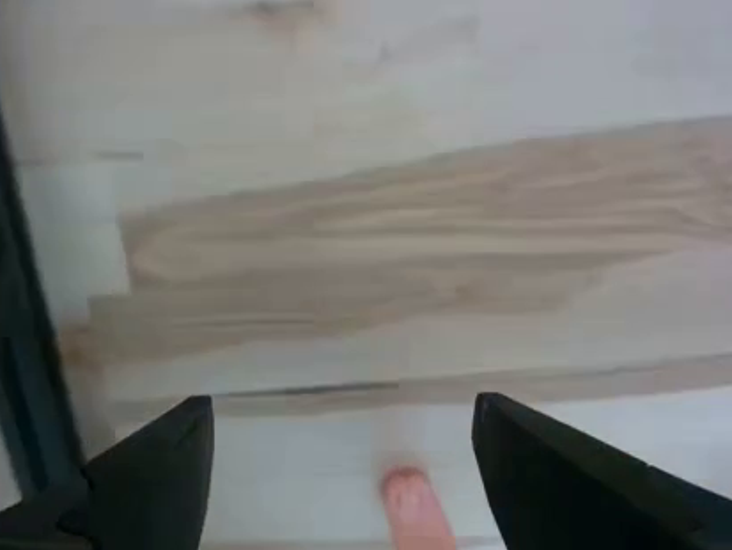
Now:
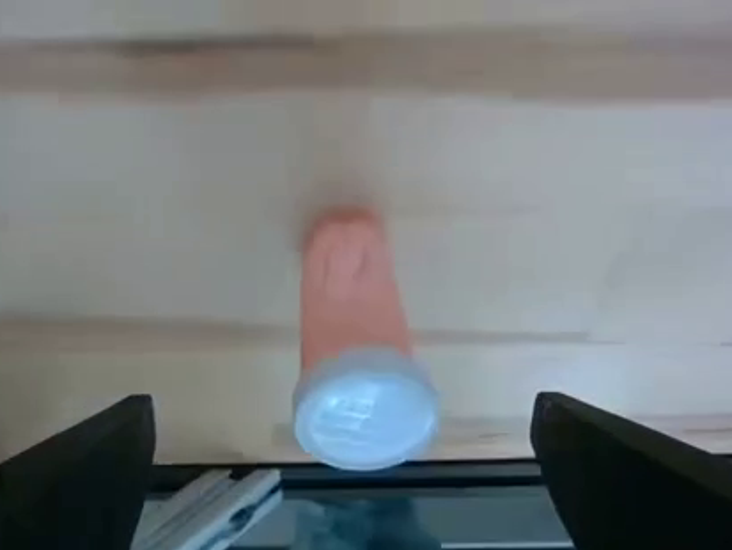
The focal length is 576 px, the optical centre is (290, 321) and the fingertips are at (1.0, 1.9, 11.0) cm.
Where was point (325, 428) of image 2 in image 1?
out of view
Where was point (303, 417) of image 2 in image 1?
out of view
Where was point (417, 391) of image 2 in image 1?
out of view
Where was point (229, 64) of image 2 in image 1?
[338, 398]
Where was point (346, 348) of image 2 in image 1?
out of view
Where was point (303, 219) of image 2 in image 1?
[379, 474]
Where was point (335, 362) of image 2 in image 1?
out of view
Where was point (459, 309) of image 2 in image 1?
[482, 522]
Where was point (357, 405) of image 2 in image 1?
out of view
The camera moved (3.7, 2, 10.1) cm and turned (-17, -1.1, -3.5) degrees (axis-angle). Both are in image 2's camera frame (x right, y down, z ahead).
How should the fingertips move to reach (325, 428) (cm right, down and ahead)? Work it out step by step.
Match in image 1: out of view, so can't triangulate
Estimated depth ~ 10.4 cm
Right of the camera = (x - centre x) * depth / focal length = (325 - 290) * 10.4 / 576 = 0.6 cm
Down from the camera = (y - centre y) * depth / focal length = (428 - 321) * 10.4 / 576 = 1.9 cm
From the fingertips = (right, down, depth) - fingertips = (0.6, 1.9, 10.4) - (1.0, 1.9, 11.0) = (-0.4, 0.0, -0.6) cm
If I closed now, would that point be between the fingertips? yes
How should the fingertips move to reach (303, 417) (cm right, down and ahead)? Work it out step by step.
Match in image 1: out of view, so can't triangulate
Estimated depth ~ 10.3 cm
Right of the camera = (x - centre x) * depth / focal length = (303 - 290) * 10.3 / 576 = 0.2 cm
Down from the camera = (y - centre y) * depth / focal length = (417 - 321) * 10.3 / 576 = 1.7 cm
From the fingertips = (right, down, depth) - fingertips = (0.2, 1.7, 10.3) - (1.0, 1.9, 11.0) = (-0.8, -0.2, -0.7) cm
If I closed now, would that point be between the fingertips? yes
